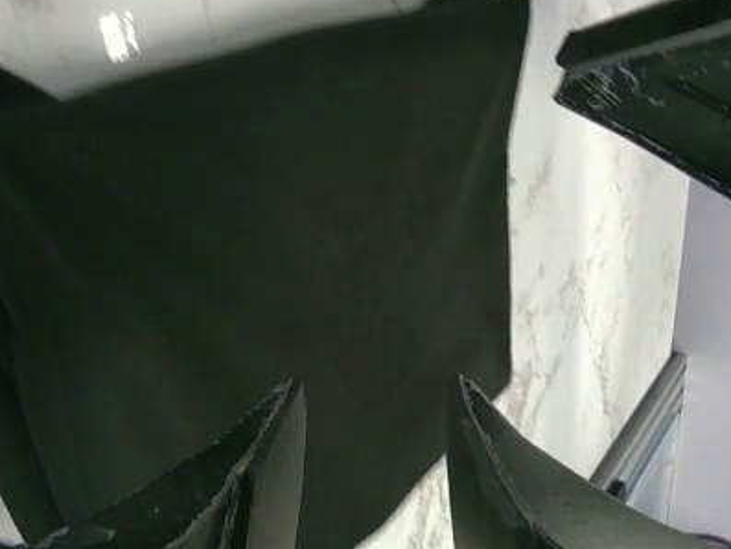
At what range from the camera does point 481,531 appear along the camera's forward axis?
0.093 meters

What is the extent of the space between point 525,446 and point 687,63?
0.189 metres

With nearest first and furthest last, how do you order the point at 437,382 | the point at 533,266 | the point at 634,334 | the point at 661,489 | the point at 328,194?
the point at 328,194 → the point at 437,382 → the point at 533,266 → the point at 634,334 → the point at 661,489

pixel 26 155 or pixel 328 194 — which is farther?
pixel 328 194

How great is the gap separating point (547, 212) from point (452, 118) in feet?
0.532

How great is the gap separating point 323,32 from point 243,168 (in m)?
0.051

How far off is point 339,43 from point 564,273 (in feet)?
0.898

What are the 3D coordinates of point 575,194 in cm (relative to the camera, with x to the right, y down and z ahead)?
(12.9, -4.9, 44.2)

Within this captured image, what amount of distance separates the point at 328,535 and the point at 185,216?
0.458 ft

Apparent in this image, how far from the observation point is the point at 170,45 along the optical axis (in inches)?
7.71

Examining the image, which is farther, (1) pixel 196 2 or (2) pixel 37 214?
(1) pixel 196 2

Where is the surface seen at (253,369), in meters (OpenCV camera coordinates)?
(-0.034, 0.029, 0.222)

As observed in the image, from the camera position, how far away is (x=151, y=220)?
0.188m

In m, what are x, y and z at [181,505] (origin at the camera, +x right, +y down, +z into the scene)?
(-0.021, 0.027, 0.082)

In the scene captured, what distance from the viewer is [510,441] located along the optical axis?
0.348 ft

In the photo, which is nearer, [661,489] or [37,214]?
[37,214]

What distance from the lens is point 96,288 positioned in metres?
0.174

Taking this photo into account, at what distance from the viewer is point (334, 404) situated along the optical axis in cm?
25.6

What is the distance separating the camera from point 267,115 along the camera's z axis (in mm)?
212

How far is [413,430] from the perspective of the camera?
0.987ft

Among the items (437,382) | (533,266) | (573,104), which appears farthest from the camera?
(533,266)

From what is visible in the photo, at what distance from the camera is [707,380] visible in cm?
80.0

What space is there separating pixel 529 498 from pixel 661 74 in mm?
205
